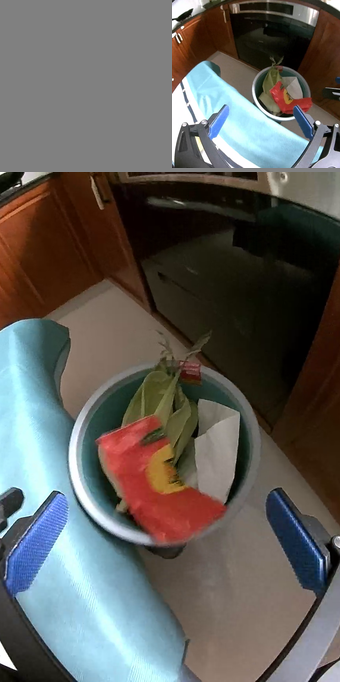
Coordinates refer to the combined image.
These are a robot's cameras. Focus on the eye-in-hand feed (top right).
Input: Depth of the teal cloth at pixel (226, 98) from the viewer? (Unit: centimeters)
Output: 19.9
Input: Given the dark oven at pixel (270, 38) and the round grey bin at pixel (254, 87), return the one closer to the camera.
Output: round grey bin
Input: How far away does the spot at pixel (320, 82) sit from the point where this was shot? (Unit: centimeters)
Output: 36.7
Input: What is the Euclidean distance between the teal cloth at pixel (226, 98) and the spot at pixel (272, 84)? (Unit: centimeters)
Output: 16.1
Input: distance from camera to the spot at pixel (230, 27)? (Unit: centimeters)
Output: 51.5
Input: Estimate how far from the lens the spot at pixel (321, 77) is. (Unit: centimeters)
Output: 34.7
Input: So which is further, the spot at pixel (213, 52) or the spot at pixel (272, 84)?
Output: spot at pixel (213, 52)
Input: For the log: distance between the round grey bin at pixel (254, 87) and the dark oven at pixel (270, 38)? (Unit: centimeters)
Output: 32.5
